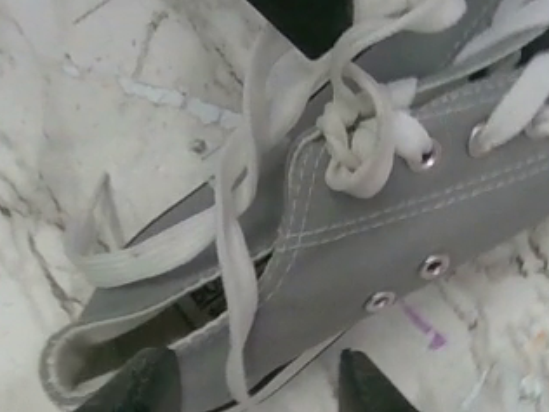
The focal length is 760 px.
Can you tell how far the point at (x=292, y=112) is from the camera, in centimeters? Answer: 19.2
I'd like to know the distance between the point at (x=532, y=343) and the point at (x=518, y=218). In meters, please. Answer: 0.055
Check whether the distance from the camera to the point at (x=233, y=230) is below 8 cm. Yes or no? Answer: No.
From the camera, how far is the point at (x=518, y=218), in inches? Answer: 7.9
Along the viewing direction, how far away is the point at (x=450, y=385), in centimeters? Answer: 23.8
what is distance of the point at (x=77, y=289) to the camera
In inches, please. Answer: 10.6
